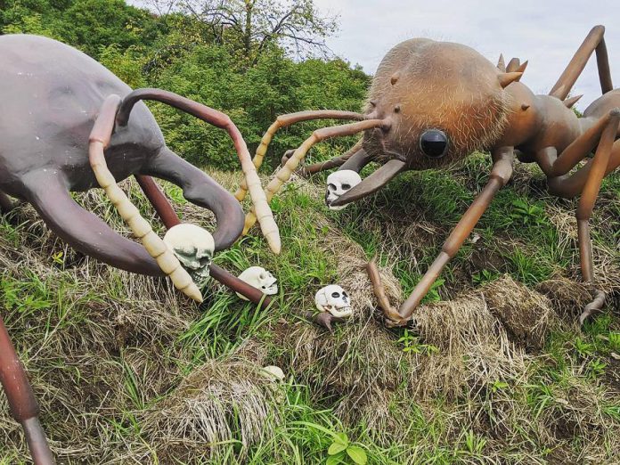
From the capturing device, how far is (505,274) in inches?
120

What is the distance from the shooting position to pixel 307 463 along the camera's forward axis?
2.03 metres

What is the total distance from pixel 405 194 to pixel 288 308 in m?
1.38

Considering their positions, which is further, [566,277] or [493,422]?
[566,277]

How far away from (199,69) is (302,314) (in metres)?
4.94

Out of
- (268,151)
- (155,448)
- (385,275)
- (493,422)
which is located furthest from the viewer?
(268,151)

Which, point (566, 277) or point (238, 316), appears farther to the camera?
point (566, 277)

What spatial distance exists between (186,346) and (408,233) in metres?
1.57

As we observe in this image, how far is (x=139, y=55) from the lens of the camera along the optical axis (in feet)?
32.7

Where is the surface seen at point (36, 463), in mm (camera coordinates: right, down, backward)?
(-896, 756, -1714)

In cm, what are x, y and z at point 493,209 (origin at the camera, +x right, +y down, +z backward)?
(129, -16, -371)

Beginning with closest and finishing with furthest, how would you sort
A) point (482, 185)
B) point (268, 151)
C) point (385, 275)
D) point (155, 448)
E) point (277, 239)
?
1. point (277, 239)
2. point (155, 448)
3. point (385, 275)
4. point (482, 185)
5. point (268, 151)

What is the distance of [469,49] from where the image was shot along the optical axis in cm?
291

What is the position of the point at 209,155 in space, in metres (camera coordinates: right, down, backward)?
(-0.97, -0.75, -5.09)

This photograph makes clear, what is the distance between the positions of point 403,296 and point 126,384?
1.44 m

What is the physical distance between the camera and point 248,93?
17.8 ft

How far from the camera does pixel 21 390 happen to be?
1728 millimetres

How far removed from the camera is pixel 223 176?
404 centimetres

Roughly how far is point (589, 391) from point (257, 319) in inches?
64.6

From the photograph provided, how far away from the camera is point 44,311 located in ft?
7.74

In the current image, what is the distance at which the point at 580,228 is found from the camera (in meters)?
3.09

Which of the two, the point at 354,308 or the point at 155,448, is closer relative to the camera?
the point at 155,448

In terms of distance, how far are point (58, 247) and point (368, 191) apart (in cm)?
166
